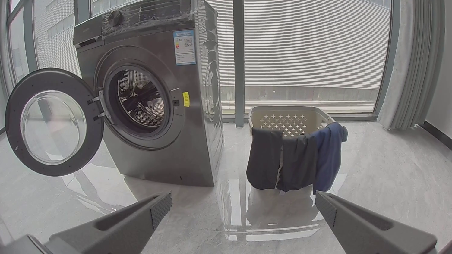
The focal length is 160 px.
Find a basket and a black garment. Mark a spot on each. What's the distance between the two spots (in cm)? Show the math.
Basket: at (294, 121), depth: about 82.6 cm
Black garment: at (266, 142), depth: about 57.1 cm
Offset across the image: about 20.8 cm
Depth offset = 82.6 - 57.1 = 25.5 cm
Distance = sqrt(offset across the image^2 + depth offset^2) = sqrt(20.8^2 + 25.5^2) = 32.9 cm
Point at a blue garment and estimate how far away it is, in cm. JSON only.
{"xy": [330, 137], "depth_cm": 55.1}
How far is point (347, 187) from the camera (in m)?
0.687
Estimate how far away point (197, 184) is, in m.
0.735
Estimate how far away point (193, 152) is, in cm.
63.9
